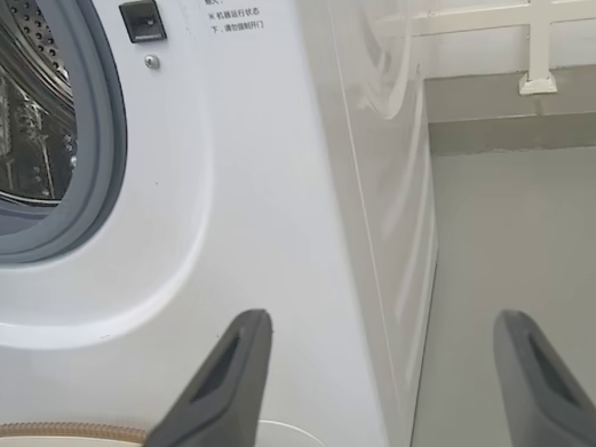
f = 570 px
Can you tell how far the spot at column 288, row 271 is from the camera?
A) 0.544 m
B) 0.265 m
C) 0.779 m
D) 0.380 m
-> D) 0.380 m
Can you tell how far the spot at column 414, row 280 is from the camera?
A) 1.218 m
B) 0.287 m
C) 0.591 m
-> C) 0.591 m
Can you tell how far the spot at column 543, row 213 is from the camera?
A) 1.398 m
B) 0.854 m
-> B) 0.854 m
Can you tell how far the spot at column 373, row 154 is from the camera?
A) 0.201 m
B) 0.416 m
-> B) 0.416 m
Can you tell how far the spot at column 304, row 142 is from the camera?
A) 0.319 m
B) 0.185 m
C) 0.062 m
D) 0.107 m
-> A) 0.319 m
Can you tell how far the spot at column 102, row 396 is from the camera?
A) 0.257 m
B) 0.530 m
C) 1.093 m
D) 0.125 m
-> B) 0.530 m
